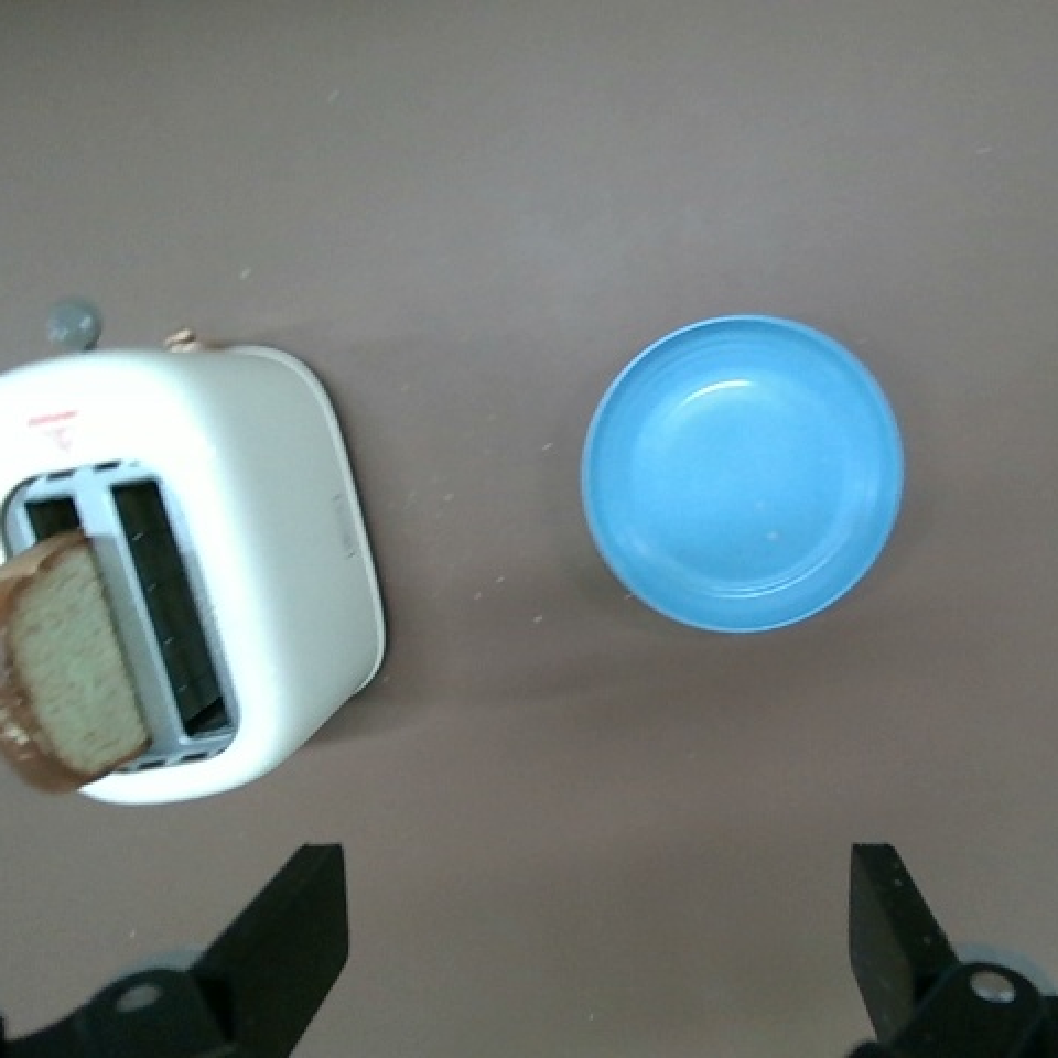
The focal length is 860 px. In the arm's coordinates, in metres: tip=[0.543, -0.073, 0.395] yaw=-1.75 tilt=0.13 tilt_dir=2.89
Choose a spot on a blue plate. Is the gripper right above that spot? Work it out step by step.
Blue plate: pixel (743, 450)
Spot straight below the gripper: (644, 502)
Error right in the picture ≈ 0.064 m
Error up in the picture ≈ 0.032 m
Picture right, in the arm's axes = (cos(yaw), sin(yaw)) = (cos(-1.75), sin(-1.75)) = (-0.178, -0.984)
Picture up, in the arm's axes = (-sin(yaw), cos(yaw)) = (0.984, -0.178)
Move = error right · picture right + error up · picture up = 0.064 · (-0.178, -0.984) + 0.032 · (0.984, -0.178) = (0.020, -0.069) m
New position = tip + move = (0.543, -0.073) + (0.020, -0.069) = (0.563, -0.142) m
Distance to move = √(0.020² + (-0.069)²) = 0.072 m
Lined up (within 0.02 m)? 0.072 ≥ 0.02, so no
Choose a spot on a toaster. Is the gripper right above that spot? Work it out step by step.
Toaster: pixel (199, 463)
Spot straight below the gripper: (644, 502)
Error right in the picture ≈ -0.203 m
Error up in the picture ≈ 0.050 m
Picture right, in the arm's axes = (cos(yaw), sin(yaw)) = (cos(-1.75), sin(-1.75)) = (-0.178, -0.984)
Picture up, in the arm's axes = (-sin(yaw), cos(yaw)) = (0.984, -0.178)
Move = error right · picture right + error up · picture up = -0.203 · (-0.178, -0.984) + 0.050 · (0.984, -0.178) = (0.085, 0.191) m
New position = tip + move = (0.543, -0.073) + (0.085, 0.191) = (0.628, 0.118) m
Distance to move = √(0.085² + 0.191²) = 0.209 m
Lined up (within 0.02 m)? 0.209 ≥ 0.02, so no
